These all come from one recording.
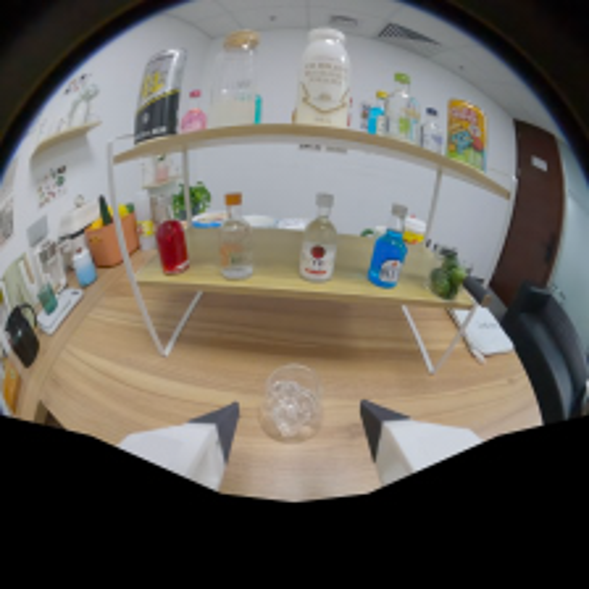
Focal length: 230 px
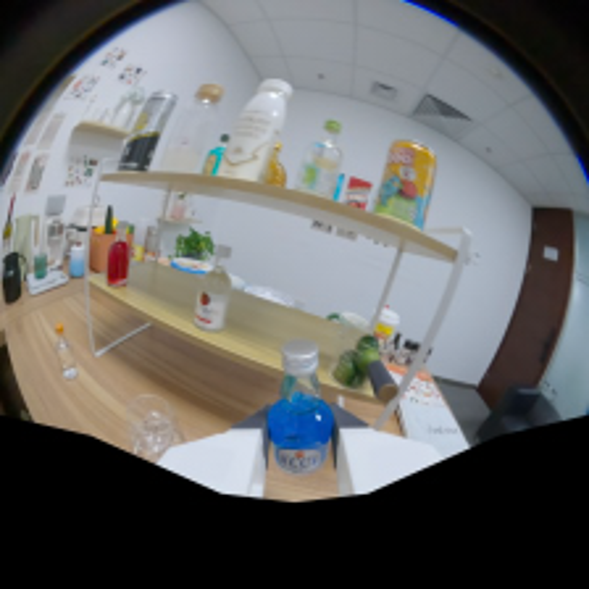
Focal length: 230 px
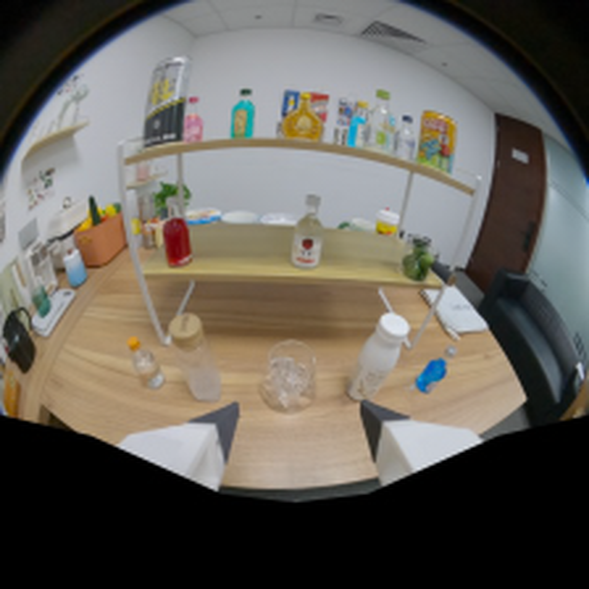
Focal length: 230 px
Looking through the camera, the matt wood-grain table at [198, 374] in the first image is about 32.8cm away.
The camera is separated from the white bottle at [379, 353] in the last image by 25.3cm.
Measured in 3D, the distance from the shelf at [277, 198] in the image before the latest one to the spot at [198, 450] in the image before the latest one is 19.2cm.
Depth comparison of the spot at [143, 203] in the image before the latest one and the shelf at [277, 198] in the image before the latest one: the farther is the spot at [143, 203] in the image before the latest one.
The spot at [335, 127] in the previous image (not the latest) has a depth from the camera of 18.9cm.
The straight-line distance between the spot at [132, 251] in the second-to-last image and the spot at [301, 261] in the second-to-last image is 153.2cm.
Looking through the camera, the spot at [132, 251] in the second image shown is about 69.7cm away.
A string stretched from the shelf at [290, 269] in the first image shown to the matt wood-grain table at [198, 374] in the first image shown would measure 22.0cm.
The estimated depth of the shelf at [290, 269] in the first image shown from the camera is 28.9cm.
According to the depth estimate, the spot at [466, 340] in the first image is 40.0cm from the camera.
